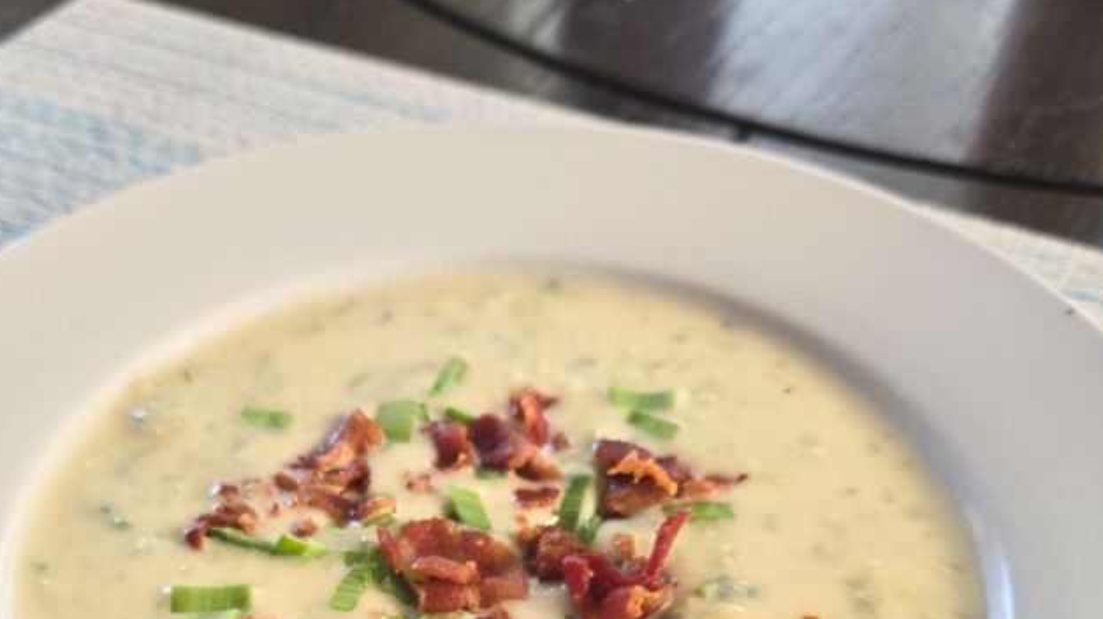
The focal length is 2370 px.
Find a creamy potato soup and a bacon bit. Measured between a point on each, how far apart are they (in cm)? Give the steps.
Creamy potato soup: pixel (502, 618), depth ~ 42.0 cm
Bacon bit: pixel (646, 479), depth ~ 44.7 cm
Difference in the image plane ~ 3.8 cm
Depth difference = 44.7 - 42.0 = 2.7 cm
Straight-line distance = sqrt(difference in the image plane**2 + depth difference**2) = sqrt(3.8**2 + 2.7**2) = 4.7 cm
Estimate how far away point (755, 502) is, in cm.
44.6
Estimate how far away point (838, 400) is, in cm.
47.1
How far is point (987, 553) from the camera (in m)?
0.430
